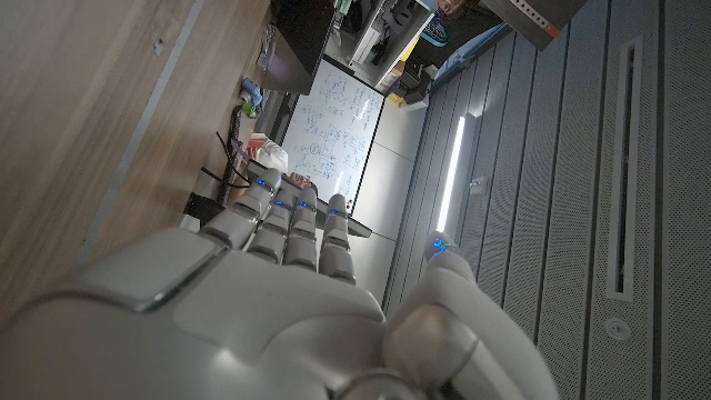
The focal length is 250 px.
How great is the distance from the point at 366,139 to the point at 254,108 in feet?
5.143

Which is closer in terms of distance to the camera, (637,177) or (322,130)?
(637,177)

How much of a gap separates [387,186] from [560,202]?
5.082 ft

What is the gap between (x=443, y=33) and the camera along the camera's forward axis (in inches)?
80.33

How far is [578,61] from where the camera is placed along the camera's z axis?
1.533 meters

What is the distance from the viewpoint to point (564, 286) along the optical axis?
1208 millimetres

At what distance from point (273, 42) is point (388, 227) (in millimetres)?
2023

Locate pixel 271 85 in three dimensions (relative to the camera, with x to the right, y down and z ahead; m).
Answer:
(-0.329, -0.465, 1.025)

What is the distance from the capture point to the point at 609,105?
1305mm

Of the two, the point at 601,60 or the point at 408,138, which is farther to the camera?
the point at 408,138

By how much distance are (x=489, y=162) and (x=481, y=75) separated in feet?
3.127

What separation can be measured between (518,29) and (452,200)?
1.142 metres

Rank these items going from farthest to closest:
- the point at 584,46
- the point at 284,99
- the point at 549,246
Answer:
the point at 284,99
the point at 584,46
the point at 549,246

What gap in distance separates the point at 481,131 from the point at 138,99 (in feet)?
7.617

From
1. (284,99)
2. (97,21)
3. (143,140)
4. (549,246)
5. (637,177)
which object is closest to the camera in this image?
(97,21)

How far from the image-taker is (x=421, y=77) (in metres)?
2.545

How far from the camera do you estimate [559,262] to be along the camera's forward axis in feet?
4.137

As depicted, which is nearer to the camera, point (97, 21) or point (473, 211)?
point (97, 21)

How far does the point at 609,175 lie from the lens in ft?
3.945

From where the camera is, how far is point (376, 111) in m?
2.394

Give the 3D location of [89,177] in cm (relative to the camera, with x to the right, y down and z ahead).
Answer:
(-22.4, -2.3, 21.1)

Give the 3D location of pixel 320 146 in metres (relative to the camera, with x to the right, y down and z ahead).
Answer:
(-0.268, -0.492, 2.189)

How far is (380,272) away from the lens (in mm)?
2581
